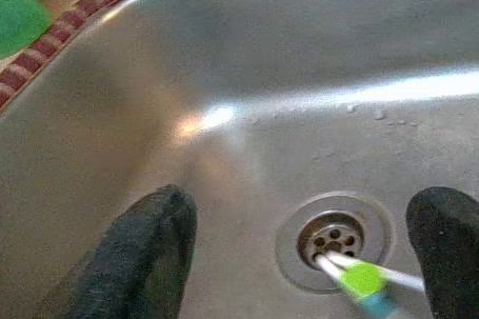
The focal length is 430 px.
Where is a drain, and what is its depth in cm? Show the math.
Location: (343, 222)
Endpoints: (281, 269), (382, 210)
Size in pixels = sqrt((382 - 281)^2 + (269 - 210)^2) = 117 px
True size ≈ 8.6 cm
Depth = focal length * true size / size in pixels = 430 * 8.6 / 117 = 31.6 cm
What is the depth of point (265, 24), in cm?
34.5
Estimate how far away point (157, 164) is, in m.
0.398
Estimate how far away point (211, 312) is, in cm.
30.9
